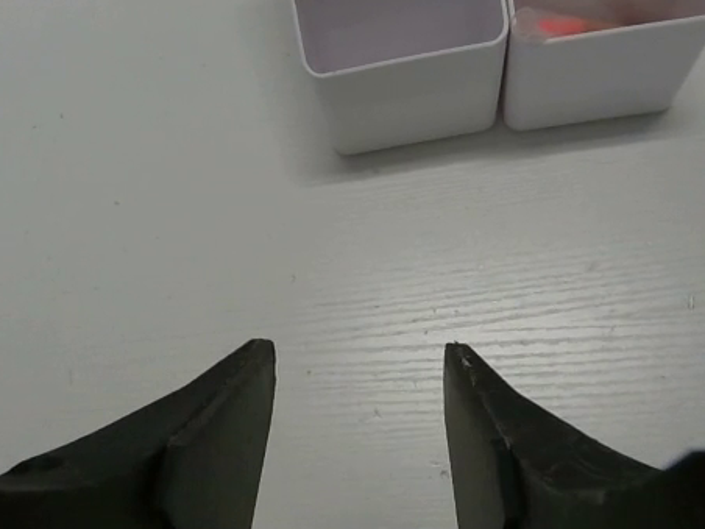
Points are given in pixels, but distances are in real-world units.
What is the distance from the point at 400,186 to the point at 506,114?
0.068m

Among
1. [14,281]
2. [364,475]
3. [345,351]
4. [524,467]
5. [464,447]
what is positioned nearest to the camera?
[524,467]

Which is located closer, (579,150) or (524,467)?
(524,467)

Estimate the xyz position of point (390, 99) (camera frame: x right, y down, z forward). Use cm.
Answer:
(1.9, -8.0, 30.1)

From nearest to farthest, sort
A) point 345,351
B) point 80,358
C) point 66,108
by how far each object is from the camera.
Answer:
point 345,351 < point 80,358 < point 66,108

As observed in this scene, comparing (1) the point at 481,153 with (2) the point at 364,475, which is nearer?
(2) the point at 364,475

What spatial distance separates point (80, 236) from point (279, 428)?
165mm

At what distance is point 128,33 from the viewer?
40.8 centimetres

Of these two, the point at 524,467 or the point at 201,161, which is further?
the point at 201,161

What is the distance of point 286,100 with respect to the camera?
36.7 centimetres

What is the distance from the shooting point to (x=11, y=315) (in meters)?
0.344

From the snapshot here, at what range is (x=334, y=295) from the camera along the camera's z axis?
0.316 meters

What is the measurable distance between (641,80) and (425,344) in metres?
0.168

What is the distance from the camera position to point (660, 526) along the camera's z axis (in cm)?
3.9

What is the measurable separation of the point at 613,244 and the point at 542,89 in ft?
0.277

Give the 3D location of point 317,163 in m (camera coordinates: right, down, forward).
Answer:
(-0.019, -0.057, 0.347)

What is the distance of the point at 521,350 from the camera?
0.290 meters

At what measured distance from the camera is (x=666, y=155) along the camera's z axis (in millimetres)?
314

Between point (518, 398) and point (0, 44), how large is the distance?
0.449m

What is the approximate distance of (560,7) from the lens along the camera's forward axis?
12.30 inches

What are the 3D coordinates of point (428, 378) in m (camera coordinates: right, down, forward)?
(0.037, 0.055, 0.292)

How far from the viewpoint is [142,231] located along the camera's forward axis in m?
0.350

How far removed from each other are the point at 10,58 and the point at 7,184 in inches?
3.87
